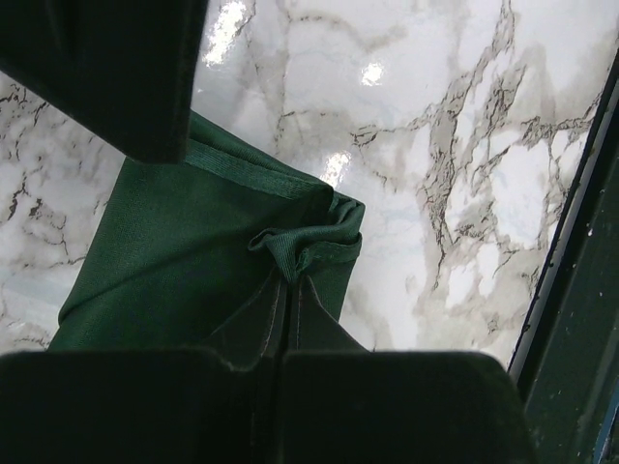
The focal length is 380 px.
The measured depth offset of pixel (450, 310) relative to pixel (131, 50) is 11.6 cm.
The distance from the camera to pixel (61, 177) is 13.6 cm.
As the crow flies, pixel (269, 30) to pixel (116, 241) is 10.5 cm.
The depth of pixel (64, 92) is 7.5 cm.
